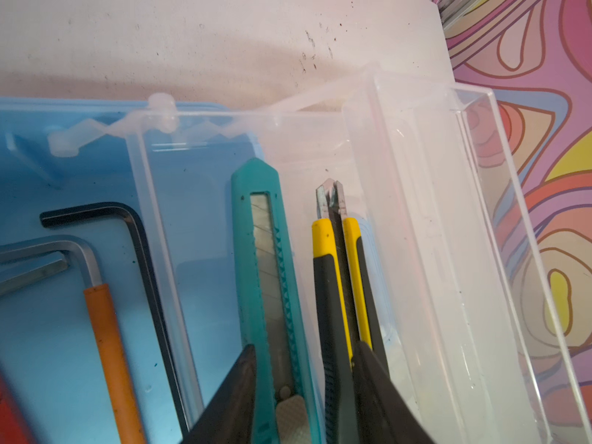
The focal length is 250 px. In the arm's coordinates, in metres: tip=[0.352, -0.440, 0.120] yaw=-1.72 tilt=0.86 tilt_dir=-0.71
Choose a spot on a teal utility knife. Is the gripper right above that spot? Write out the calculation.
Teal utility knife: pixel (287, 423)
Where the gripper would land: (276, 350)
Offset right in the picture ≈ 0.004 m
Offset up in the picture ≈ -0.026 m
Picture right, in the arm's axes = (cos(yaw), sin(yaw)) = (cos(-1.72), sin(-1.72)) = (-0.149, -0.989)
Picture up, in the arm's axes = (-sin(yaw), cos(yaw)) = (0.989, -0.149)
Move = offset right × picture right + offset up × picture up = 0.004 × (-0.149, -0.989) + (-0.026) × (0.989, -0.149) = (-0.026, 0.000) m
Target = tip + move = (0.352, -0.440) + (-0.026, 0.000) = (0.326, -0.440) m
Length of the move = √((-0.026)² + 0.000²) = 0.026 m
Lined up (within 0.02 m)? 0.026 ≥ 0.02, so no
